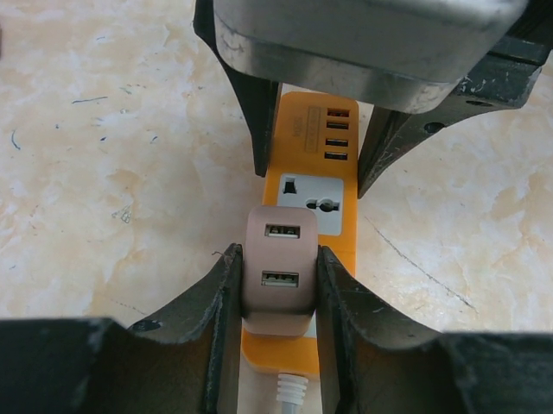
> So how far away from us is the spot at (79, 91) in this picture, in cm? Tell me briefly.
The spot at (79, 91) sits 26.9 cm from the camera.
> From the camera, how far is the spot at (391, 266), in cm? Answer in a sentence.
From the viewpoint of this photo, the spot at (391, 266) is 20.9 cm away.
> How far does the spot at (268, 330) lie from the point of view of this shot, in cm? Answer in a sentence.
The camera is separated from the spot at (268, 330) by 14.0 cm.
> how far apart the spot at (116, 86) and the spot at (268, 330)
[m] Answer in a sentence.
The actual distance between the spot at (116, 86) and the spot at (268, 330) is close to 0.220 m.
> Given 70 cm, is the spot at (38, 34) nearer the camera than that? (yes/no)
Yes
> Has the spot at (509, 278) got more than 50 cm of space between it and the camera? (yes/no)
No
